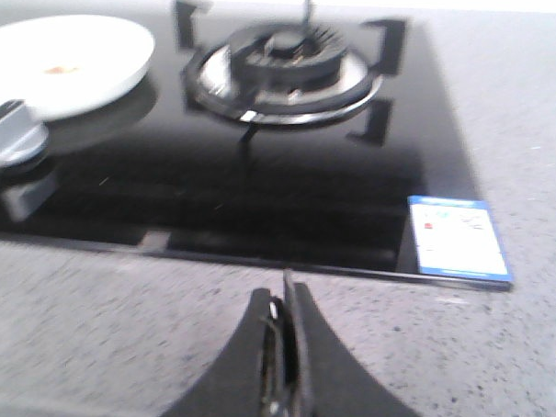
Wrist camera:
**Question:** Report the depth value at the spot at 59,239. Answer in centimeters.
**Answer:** 26.1 centimetres

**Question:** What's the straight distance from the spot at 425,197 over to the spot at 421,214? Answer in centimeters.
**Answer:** 1.8 centimetres

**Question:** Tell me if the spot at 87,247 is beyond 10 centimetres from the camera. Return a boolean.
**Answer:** True

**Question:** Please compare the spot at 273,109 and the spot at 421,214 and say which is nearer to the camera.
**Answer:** The spot at 421,214

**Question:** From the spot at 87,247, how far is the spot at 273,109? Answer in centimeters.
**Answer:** 17.9 centimetres

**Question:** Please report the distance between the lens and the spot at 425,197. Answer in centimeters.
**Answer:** 29.0 centimetres

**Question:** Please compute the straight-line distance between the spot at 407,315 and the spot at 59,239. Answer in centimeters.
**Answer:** 19.6 centimetres

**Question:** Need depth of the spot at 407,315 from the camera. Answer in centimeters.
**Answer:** 22.8 centimetres

